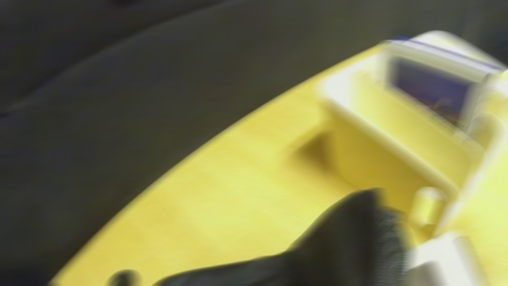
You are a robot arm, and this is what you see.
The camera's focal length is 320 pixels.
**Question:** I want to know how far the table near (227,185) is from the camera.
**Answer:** The camera is separated from the table near (227,185) by 0.570 metres.

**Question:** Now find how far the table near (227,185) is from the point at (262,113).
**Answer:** The estimated distance from the table near (227,185) to the point at (262,113) is 0.230 metres.

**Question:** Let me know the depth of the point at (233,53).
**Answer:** The camera's distance to the point at (233,53) comes out to 0.565 metres.

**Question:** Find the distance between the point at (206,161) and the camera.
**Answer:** Seen from the camera, the point at (206,161) lies at a depth of 0.637 metres.

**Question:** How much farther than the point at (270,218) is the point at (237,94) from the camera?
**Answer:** The point at (237,94) is farther from the camera than the point at (270,218) by 0.153 metres.

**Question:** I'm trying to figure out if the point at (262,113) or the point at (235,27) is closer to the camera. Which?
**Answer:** Of the point at (262,113) and the point at (235,27), the one in front from the camera's view is the point at (235,27).

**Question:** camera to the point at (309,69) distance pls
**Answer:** The z-distance from the camera to the point at (309,69) is 0.733 metres.

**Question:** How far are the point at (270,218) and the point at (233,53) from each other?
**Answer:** The straight-line distance between the point at (270,218) and the point at (233,53) is 0.340 metres.

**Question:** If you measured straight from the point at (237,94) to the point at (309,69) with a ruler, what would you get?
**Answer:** A string stretched from the point at (237,94) to the point at (309,69) would measure 0.207 metres.

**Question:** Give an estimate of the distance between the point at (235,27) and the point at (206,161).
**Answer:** The estimated distance from the point at (206,161) to the point at (235,27) is 0.296 metres.

